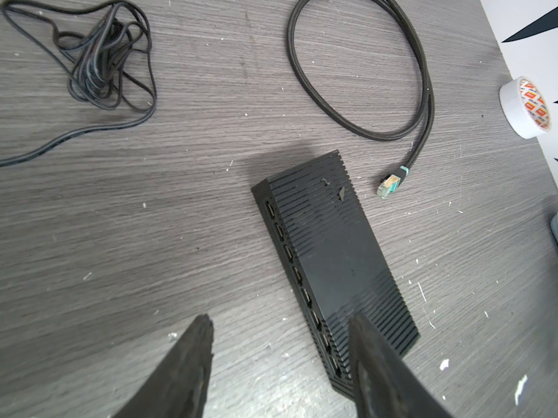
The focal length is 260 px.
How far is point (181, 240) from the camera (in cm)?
15.8
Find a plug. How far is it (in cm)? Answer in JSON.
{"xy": [390, 182], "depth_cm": 23.1}
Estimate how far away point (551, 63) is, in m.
0.453
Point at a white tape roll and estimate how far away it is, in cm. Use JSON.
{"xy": [520, 98], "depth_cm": 38.6}
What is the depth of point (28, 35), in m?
0.132
